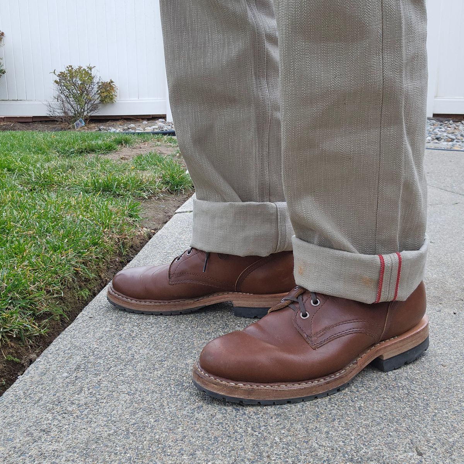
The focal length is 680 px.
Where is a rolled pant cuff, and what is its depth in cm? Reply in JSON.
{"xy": [359, 272], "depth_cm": 75.4}
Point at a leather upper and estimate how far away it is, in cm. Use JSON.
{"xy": [309, 338], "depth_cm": 77.7}
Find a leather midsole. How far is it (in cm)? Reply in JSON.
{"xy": [313, 384], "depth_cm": 75.9}
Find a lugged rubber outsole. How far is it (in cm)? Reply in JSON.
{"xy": [270, 401], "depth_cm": 75.1}
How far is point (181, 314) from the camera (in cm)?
97.6
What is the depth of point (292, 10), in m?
0.697
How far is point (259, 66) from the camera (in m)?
0.898
